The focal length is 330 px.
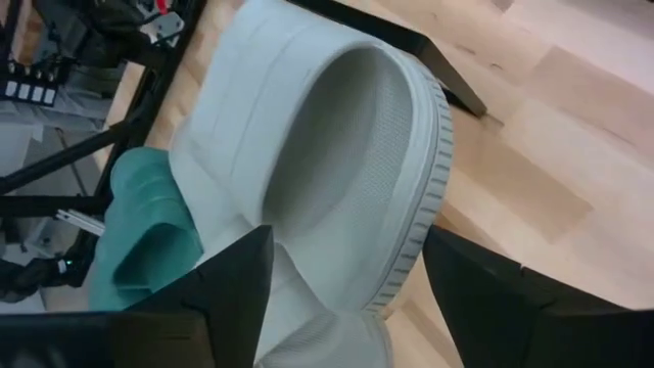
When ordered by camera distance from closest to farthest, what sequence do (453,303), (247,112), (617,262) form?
1. (453,303)
2. (247,112)
3. (617,262)

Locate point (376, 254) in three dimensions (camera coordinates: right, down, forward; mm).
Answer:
(17, 24, 111)

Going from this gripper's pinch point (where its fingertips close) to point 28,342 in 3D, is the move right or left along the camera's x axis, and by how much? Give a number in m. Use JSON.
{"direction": "left", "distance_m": 0.042}

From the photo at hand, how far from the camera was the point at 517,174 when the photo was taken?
0.974 ft

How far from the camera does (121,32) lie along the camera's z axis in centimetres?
51.7

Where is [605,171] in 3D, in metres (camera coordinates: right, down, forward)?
(0.223, -0.009, 0.262)

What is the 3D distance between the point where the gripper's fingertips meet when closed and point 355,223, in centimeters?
1.4

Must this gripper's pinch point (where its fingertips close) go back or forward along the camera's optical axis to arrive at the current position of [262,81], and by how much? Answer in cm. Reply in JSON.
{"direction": "forward", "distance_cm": 2.6}

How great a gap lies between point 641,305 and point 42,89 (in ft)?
6.64

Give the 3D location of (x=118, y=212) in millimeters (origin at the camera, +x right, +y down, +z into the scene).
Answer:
(-195, 28, 311)

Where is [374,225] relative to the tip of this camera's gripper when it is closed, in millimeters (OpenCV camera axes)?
(7, -4, 6)

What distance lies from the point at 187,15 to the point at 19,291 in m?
0.69

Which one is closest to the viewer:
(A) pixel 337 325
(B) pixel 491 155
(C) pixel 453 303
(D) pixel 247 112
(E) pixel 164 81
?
(C) pixel 453 303

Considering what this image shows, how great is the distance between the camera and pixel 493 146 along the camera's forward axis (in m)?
0.31

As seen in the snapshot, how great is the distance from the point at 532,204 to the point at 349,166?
238 mm

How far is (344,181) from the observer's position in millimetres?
129

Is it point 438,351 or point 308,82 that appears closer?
point 308,82

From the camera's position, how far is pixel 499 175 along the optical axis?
1.003ft

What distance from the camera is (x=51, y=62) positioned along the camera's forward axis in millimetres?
1453

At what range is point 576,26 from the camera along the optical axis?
10.86 inches

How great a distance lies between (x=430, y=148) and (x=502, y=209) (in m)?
0.24

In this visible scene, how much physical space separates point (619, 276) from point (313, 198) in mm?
269

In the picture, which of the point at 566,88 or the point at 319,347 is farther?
the point at 566,88

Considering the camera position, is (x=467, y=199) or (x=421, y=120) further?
(x=467, y=199)

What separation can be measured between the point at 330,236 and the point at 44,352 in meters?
0.10

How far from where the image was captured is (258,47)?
13.8cm

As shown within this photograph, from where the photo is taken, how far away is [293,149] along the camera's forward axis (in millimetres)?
140
